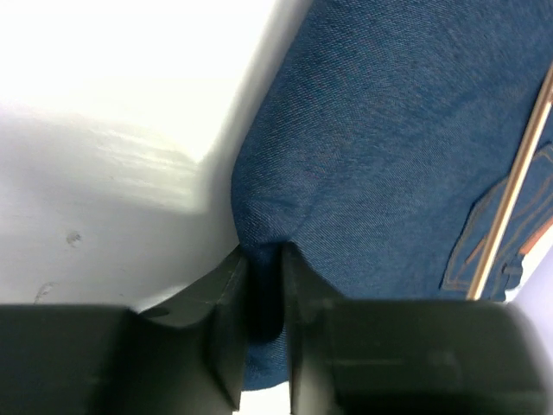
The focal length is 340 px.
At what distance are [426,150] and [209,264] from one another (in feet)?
0.388

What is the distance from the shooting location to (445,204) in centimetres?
20.9

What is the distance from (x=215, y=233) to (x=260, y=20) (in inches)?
2.97

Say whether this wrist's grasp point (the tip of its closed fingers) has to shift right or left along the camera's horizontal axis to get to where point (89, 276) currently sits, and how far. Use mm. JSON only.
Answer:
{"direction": "left", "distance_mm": 56}

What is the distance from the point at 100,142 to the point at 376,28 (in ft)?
0.316

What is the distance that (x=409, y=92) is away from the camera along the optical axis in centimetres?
14.0

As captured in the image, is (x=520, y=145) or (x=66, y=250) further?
(x=520, y=145)

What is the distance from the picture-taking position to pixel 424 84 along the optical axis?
142 millimetres

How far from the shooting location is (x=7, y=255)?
9.2 cm

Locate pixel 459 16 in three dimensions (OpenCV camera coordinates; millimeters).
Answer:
(72, -77, 132)

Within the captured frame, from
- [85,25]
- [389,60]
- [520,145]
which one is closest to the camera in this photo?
[85,25]

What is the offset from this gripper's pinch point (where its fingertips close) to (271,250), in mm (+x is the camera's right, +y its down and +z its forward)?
(3, -1, -16)

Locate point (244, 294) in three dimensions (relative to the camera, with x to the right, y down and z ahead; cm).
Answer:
(-1.1, 2.8, 11.3)

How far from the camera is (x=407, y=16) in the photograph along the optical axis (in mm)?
119

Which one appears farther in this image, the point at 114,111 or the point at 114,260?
the point at 114,260

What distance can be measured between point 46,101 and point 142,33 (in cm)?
2.9

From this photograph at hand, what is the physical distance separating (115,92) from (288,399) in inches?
3.51

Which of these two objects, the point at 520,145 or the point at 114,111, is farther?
the point at 520,145

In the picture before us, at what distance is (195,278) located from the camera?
0.137 m

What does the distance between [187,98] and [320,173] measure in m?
0.058

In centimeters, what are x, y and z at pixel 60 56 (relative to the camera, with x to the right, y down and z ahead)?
(-5.2, -3.7, 7.9)

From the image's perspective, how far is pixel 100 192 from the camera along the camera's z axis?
3.90 inches

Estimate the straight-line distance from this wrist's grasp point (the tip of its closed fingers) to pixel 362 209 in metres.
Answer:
0.051

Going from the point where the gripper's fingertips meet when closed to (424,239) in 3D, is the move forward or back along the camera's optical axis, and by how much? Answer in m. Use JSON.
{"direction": "forward", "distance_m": 0.069}

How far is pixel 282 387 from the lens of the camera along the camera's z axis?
0.234m

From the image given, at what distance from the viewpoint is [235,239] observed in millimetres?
138

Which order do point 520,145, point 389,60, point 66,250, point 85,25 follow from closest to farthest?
point 85,25 < point 66,250 < point 389,60 < point 520,145
